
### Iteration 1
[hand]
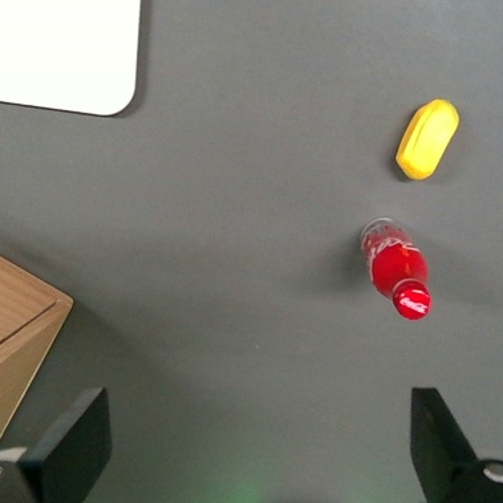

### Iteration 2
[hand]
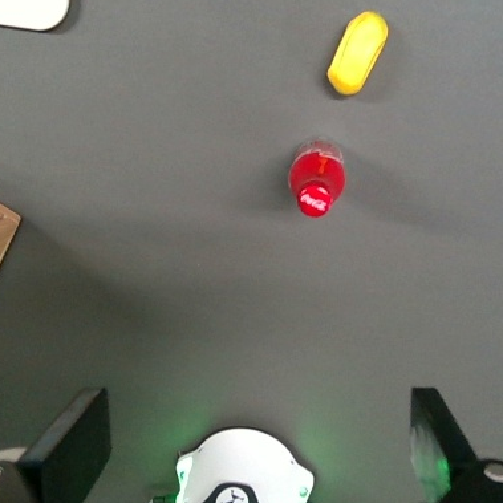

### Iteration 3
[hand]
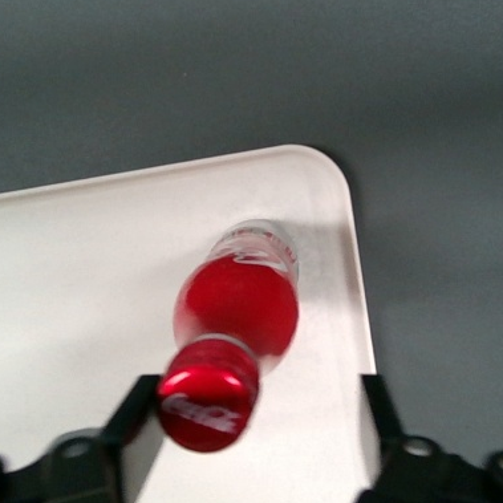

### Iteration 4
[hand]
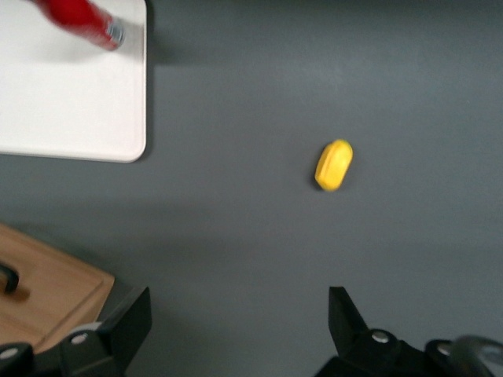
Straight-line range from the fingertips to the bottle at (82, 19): 0.390 m.
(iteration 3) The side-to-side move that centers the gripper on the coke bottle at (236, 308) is 0.007 m to the left.
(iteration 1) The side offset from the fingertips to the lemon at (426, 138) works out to 0.146 m to the right.
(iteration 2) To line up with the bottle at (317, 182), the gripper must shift right.
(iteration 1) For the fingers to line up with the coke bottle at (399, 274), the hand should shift 0.103 m to the right.
